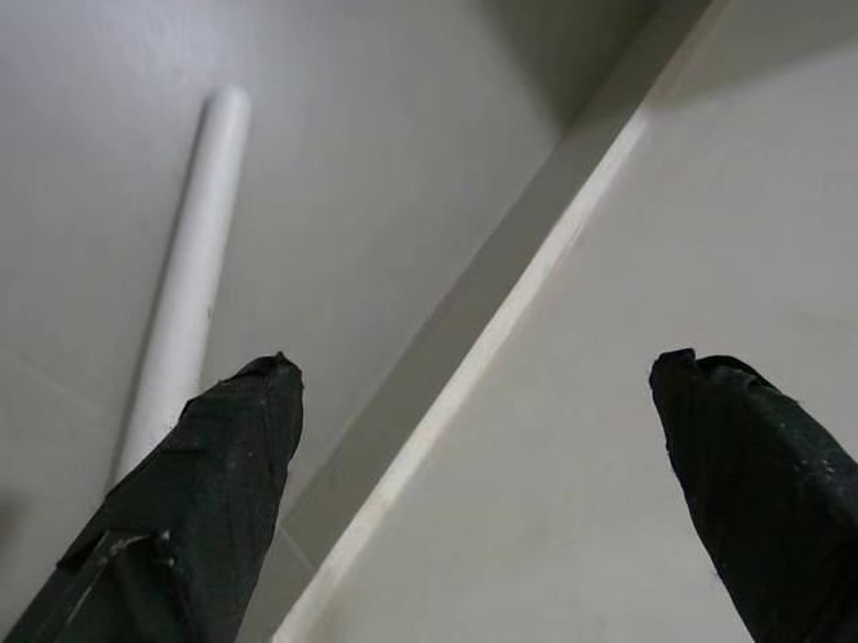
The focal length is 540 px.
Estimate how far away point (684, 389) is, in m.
0.092
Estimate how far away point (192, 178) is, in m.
0.354
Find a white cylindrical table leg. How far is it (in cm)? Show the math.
Pixel: (188, 281)
Edges: (161, 284), (215, 297)
Apparent size = sqrt((215 - 161)^2 + (297 - 284)^2) = 56 px
True size: about 3.4 cm
Depth = focal length * true size / apparent size = 540 * 3.4 / 56 = 32.8 cm
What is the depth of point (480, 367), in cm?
48.0
